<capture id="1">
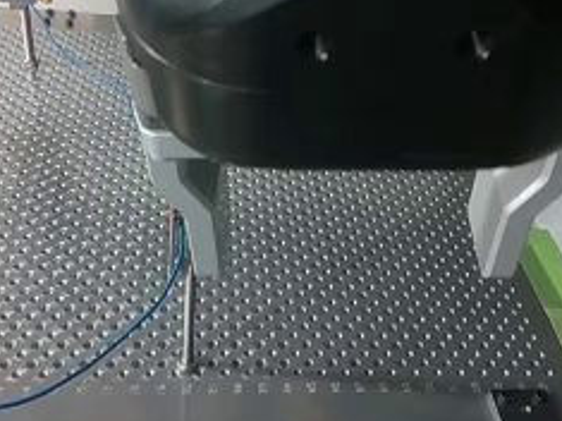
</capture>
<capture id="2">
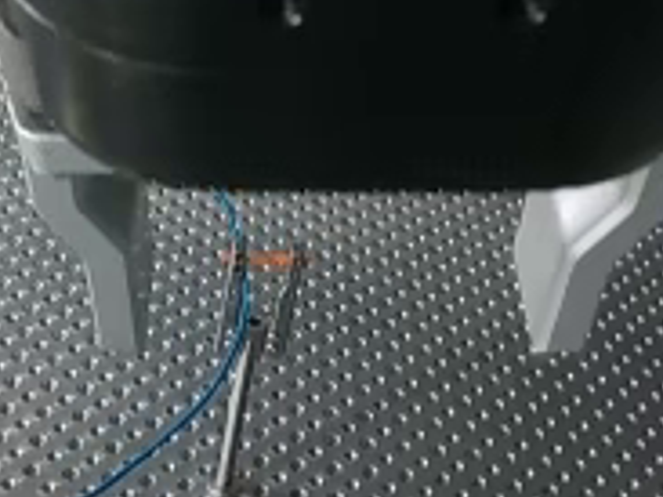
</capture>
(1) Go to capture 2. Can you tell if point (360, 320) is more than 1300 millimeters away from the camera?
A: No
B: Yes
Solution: A
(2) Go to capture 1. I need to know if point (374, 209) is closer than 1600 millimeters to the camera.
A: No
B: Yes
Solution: B
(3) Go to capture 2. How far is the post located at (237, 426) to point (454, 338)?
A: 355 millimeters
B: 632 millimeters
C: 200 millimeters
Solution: C
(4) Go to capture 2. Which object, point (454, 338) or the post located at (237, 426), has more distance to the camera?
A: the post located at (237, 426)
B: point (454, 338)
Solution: B
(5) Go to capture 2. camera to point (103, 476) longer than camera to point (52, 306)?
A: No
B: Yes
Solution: A
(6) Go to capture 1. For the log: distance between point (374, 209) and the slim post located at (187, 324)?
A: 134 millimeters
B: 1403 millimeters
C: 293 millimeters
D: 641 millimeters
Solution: C
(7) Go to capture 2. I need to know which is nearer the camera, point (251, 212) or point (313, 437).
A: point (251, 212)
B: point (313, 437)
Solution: B
